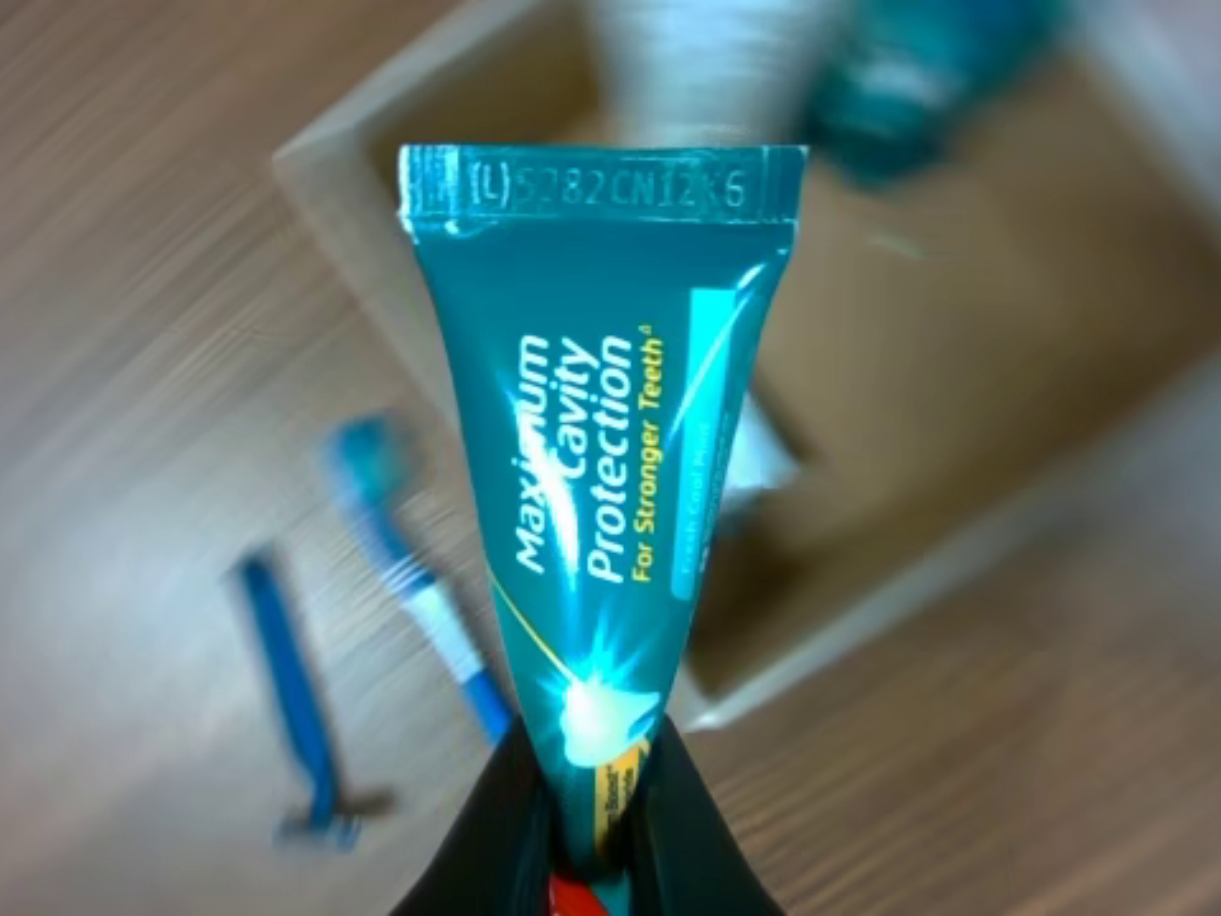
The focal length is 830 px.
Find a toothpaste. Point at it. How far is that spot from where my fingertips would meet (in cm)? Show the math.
Where the fingertips would meet: at (592, 752), depth: about 9.5 cm
Toothpaste: at (601, 253), depth: about 7.0 cm
Ahead = object depth - fingertip depth = 7.0 - 9.5 = -2.5 cm
Right of the fingertips: about 0.1 cm
Down from the fingertips: about -5.1 cm
Straight-line distance = sqrt(ahead^2 + right^2 + down^2) = sqrt((-2.5)^2 + 0.1^2 + (-5.1)^2) = 5.7 cm
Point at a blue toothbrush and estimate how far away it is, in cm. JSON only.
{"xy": [370, 471], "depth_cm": 31.9}
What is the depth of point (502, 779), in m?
0.075
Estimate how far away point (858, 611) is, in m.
0.306
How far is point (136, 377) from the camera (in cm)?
32.6
